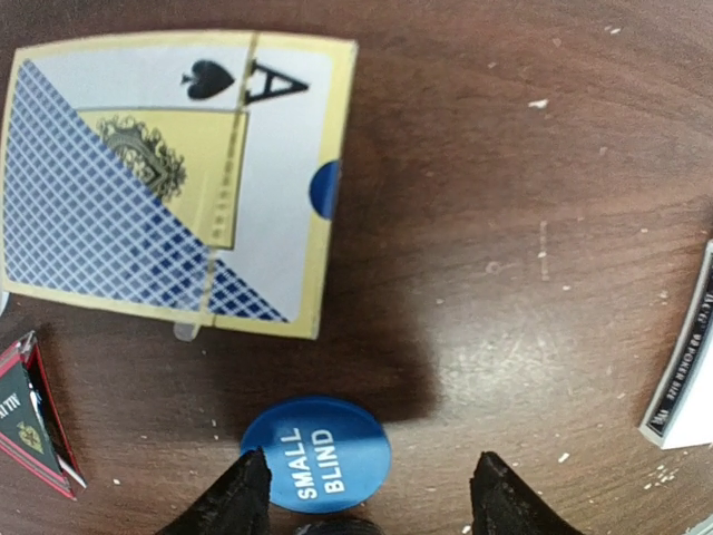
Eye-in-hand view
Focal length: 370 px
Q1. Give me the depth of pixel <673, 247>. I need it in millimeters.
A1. About 111 mm.

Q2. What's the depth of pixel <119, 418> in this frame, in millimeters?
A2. About 102 mm.

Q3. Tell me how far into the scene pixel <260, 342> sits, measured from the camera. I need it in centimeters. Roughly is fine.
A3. About 10 cm.

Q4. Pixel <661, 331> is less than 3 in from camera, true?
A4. No.

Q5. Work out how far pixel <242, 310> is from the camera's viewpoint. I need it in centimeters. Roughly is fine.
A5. About 8 cm.

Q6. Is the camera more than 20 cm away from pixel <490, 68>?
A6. No.

